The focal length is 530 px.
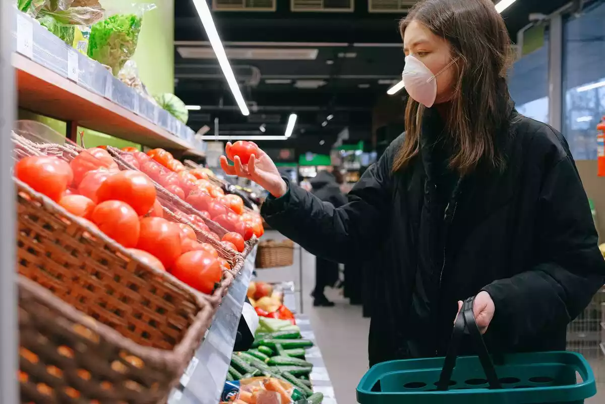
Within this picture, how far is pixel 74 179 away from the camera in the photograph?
1.09 metres

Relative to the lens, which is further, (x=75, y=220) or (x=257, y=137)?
(x=257, y=137)

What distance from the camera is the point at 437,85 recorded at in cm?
155

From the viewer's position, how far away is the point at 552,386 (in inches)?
45.0

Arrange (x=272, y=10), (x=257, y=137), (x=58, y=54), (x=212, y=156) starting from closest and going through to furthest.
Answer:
(x=58, y=54) → (x=212, y=156) → (x=272, y=10) → (x=257, y=137)

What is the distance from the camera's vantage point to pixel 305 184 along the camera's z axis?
15102 millimetres

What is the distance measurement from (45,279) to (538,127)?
51.5 inches

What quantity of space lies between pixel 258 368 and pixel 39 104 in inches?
64.8

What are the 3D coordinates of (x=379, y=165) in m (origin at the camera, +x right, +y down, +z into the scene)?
(0.26, -0.12, 1.83)

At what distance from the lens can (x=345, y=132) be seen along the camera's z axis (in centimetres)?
2495

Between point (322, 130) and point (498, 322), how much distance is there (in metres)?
25.7

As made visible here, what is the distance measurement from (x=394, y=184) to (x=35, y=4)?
1145 millimetres

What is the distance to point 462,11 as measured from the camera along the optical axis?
4.87 feet

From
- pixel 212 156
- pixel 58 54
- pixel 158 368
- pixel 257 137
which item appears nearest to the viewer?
pixel 158 368

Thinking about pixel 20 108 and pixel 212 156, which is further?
pixel 212 156

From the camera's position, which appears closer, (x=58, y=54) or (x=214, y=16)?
(x=58, y=54)

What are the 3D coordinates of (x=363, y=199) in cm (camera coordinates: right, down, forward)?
(20, -1, 179)

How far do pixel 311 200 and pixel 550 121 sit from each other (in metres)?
6.03

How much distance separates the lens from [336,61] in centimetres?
1269

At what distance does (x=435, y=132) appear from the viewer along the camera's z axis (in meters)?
1.64

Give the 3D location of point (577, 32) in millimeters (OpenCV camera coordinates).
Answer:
(3295, -2027, 6367)

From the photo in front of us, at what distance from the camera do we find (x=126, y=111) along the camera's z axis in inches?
74.4

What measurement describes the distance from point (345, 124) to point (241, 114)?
181 inches
